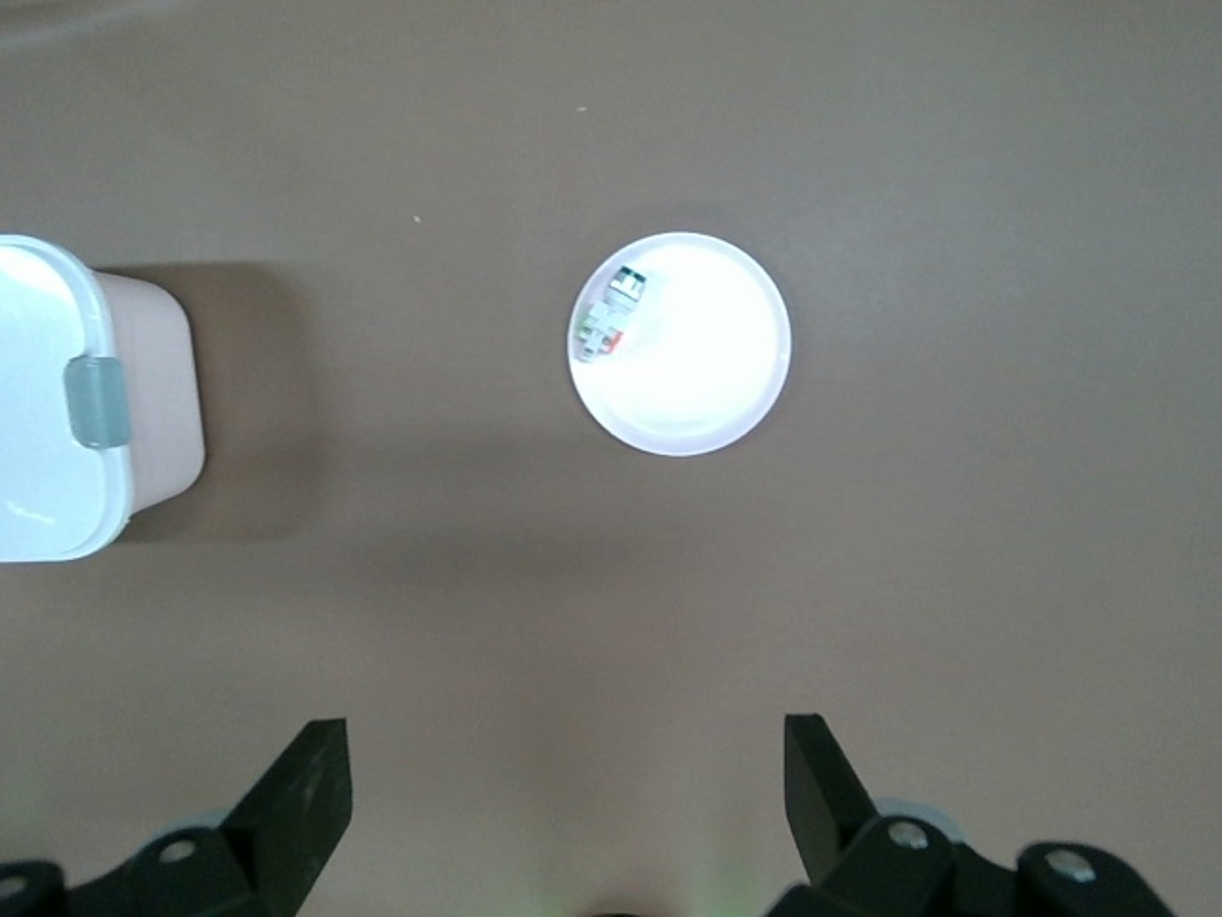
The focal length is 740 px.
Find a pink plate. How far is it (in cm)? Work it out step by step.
Location: (697, 356)
Endpoints: (568, 344), (791, 344)
Apparent size = 791 - 568 = 223 px
Real size ≈ 18.7 cm
Depth = focal length × real size / apparent size = 740 × 18.7 / 223 = 62.1 cm
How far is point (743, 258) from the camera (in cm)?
60.5
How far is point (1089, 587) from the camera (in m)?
0.63
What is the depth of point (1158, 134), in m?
0.57
